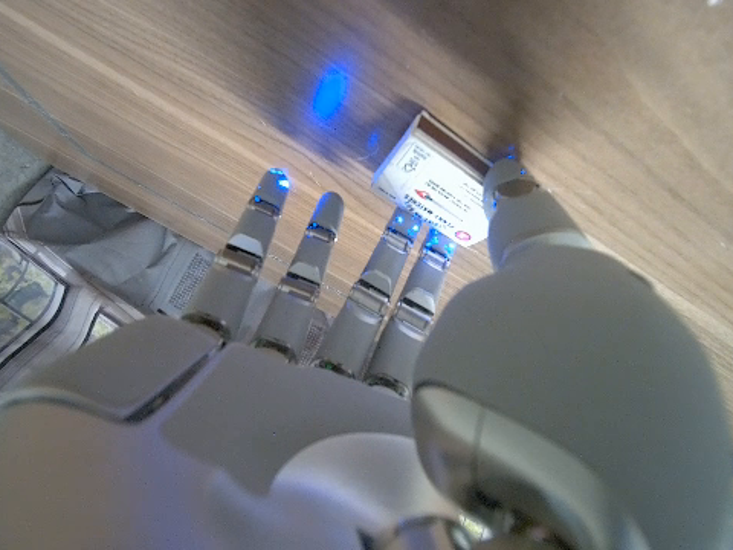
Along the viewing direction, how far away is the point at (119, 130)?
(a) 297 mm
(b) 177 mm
(a)
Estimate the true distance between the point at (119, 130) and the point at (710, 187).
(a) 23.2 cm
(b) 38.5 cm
(b)
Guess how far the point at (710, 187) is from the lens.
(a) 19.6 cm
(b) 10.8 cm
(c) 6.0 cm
(b)
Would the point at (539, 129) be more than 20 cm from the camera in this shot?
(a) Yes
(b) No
(b)
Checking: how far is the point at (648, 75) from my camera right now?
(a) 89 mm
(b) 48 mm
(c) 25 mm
(a)
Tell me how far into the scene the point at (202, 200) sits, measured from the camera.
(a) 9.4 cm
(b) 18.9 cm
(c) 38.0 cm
(c)
